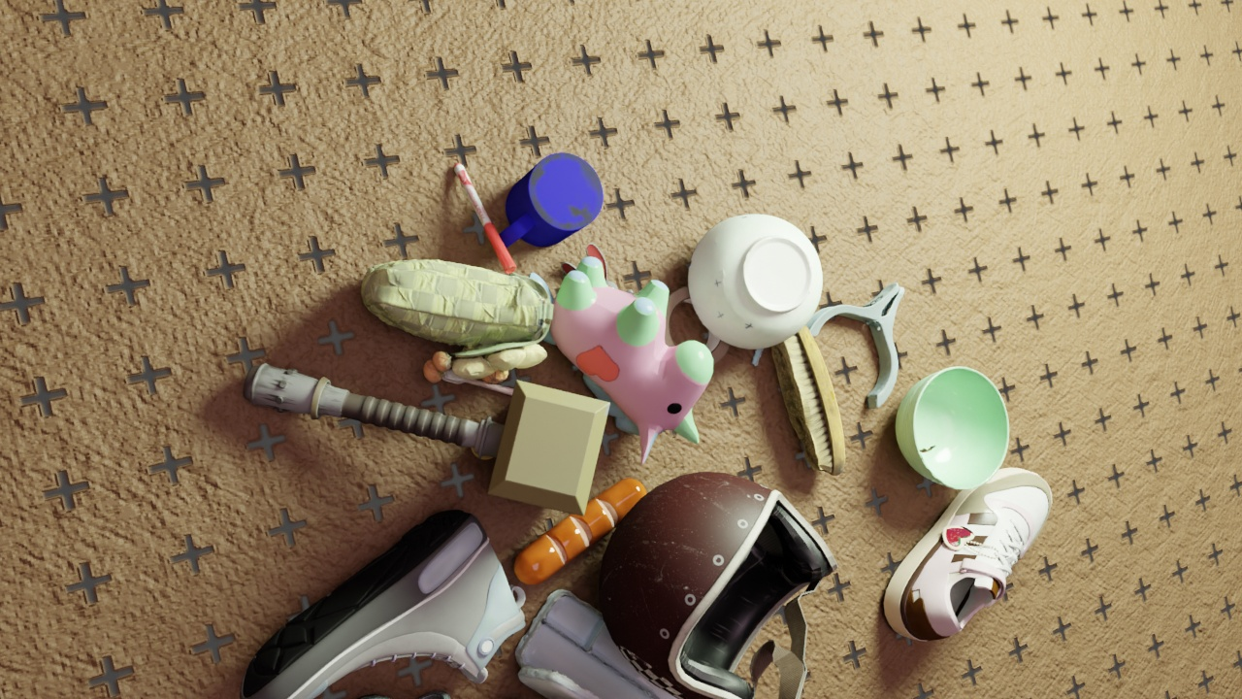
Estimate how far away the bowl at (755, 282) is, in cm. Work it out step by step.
Edge pixels: (687, 283), (823, 284)
True span parallel to the image plane: about 14.9 cm
Apparent span = sqrt((823 - 687)^2 + (284 - 283)^2) = 136 px
Focal length: about 890 px
Depth = focal length * true span / apparent span = 890 * 14.9 / 136 = 97.5 cm
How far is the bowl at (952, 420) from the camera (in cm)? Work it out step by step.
Edge pixels: (954, 366), (954, 489)
True span parallel to the image plane: about 15.3 cm
Apparent span = 489 - 366 = 123 px
Depth = focal length * true span / apparent span = 890 * 15.3 / 123 = 110.7 cm
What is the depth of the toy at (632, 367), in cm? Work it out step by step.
Edge pixels: (570, 269), (698, 441)
True span parallel to the image plane: about 22.4 cm
Apparent span = sqrt((698 - 570)^2 + (441 - 269)^2) = 214 px
Depth = focal length * true span / apparent span = 890 * 22.4 / 214 = 93.2 cm
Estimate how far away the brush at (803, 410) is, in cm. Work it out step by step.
Edge pixels: (792, 336), (833, 474)
True span parallel to the image plane: about 16.9 cm
Apparent span = sqrt((833 - 792)^2 + (474 - 336)^2) = 144 px
Depth = focal length * true span / apparent span = 890 * 16.9 / 144 = 104.5 cm
